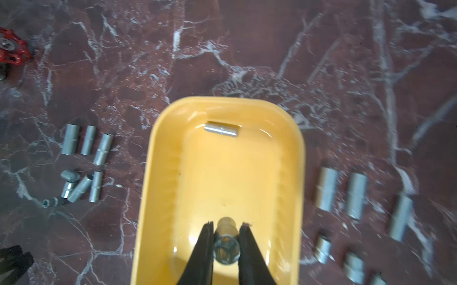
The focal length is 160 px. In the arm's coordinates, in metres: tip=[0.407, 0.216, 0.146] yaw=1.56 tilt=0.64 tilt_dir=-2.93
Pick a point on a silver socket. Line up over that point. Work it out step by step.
Silver socket: pixel (226, 246)
Where the gripper would land: (225, 231)
Offset right in the image ≈ 0.003 m
Offset up in the image ≈ 0.000 m
Image right, in the arm's axes = (cos(yaw), sin(yaw)) = (cos(1.56), sin(1.56)) = (0.011, 1.000)
Image up, in the arm's axes = (-sin(yaw), cos(yaw)) = (-1.000, 0.011)
Move = offset right × image right + offset up × image up = 0.003 × (0.011, 1.000) + 0.000 × (-1.000, 0.011) = (0.000, 0.003) m
Goal = tip + move = (0.407, 0.216) + (0.000, 0.003) = (0.407, 0.219) m
Length of the move = √(0.000² + 0.003²) = 0.003 m
Lined up to begin with (within 0.02 m)? 0.003 < 0.02, so yes
